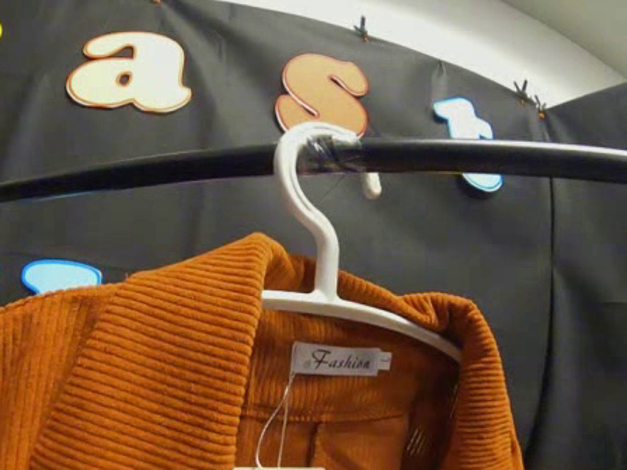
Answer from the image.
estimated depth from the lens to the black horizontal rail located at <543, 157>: 0.19 metres
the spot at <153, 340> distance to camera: 0.13 metres
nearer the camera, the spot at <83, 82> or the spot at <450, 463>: the spot at <450, 463>
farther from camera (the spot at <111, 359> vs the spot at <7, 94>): the spot at <7, 94>
